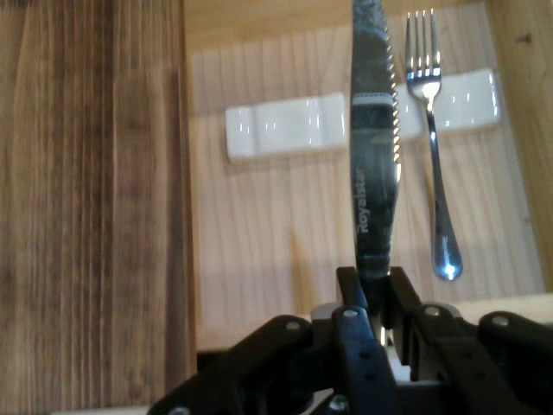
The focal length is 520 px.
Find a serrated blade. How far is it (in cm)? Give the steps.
Pixel: (375, 140)
Edge pixels: (351, 140), (398, 138)
Apparent span = √((398 − 351)² + (140 − 138)²) = 47 px
True span ≈ 1.4 cm
Depth = focal length × true span ÷ apparent span = 520 × 1.4 ÷ 47 = 15.5 cm
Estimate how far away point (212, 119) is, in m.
0.477
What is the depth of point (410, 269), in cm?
42.4
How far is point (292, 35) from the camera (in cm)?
48.3
